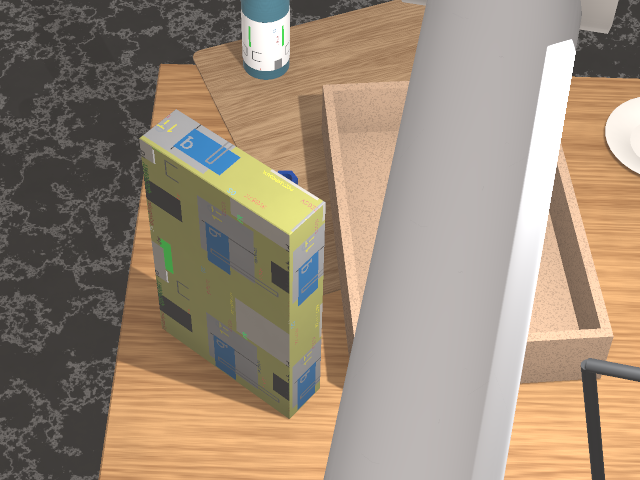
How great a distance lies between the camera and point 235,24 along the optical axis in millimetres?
2880

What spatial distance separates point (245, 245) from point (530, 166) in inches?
25.31

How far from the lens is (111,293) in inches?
95.42

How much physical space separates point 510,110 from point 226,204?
0.620m

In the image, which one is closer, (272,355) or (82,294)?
(272,355)

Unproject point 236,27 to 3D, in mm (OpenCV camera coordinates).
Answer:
(-174, -444, 2874)

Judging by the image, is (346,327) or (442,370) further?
(346,327)

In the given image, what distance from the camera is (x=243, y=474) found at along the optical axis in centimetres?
136.1

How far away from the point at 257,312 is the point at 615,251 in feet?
1.535

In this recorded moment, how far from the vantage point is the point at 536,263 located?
0.621m

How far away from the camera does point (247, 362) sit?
4.544ft

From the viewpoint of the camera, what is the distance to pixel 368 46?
5.768ft

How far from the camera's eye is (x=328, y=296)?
1.504 metres

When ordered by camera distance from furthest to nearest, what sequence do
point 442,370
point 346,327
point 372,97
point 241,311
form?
point 372,97 > point 346,327 > point 241,311 > point 442,370

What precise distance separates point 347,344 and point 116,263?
108.5 cm

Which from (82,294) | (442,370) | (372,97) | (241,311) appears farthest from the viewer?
(82,294)

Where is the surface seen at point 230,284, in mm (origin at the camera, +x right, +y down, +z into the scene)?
(-85, 42, 1305)

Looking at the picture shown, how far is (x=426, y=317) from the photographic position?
0.584 meters

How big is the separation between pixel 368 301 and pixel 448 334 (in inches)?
1.77

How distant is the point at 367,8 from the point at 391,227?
122.6 cm

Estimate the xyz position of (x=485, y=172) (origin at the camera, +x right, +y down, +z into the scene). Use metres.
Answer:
(0.073, -0.030, 0.608)

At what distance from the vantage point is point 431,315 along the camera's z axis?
22.99 inches

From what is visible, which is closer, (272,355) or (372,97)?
(272,355)
